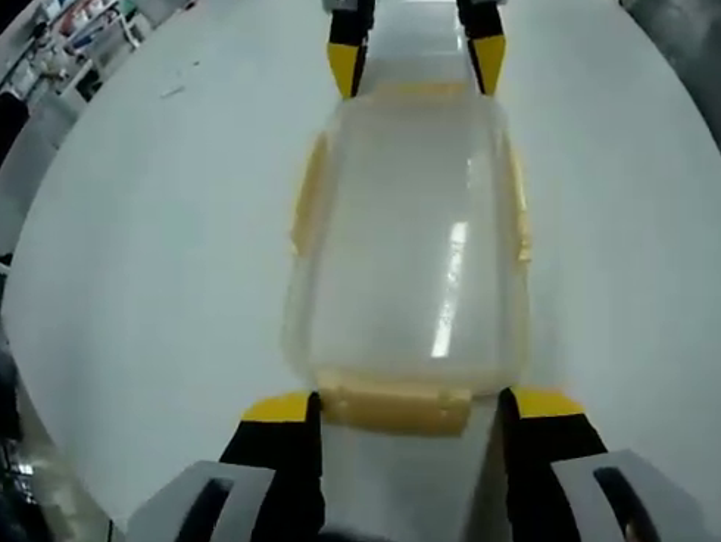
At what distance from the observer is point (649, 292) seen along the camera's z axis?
0.110 m

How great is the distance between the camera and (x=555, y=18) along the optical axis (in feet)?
0.661

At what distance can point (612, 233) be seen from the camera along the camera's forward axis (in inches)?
4.94

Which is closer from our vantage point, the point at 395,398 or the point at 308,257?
the point at 395,398

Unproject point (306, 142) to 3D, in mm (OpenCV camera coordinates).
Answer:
(-38, -84, 194)

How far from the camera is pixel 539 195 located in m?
0.144

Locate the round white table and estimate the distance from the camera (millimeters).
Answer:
[152,277], 190 millimeters

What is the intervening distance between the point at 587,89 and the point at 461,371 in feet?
0.738

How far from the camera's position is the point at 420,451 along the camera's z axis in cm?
11.9

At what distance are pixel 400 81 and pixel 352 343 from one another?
0.182 m

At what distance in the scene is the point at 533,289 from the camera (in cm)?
12.9

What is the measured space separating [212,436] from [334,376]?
8.5 cm

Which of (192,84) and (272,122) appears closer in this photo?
(272,122)

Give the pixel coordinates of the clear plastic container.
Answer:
(412, 246)

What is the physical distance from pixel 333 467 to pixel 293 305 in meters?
0.082

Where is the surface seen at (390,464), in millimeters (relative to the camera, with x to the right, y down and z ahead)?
(10, 86, 119)

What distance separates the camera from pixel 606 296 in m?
0.117

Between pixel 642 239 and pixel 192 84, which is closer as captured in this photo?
pixel 642 239

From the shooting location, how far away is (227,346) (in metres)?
0.157
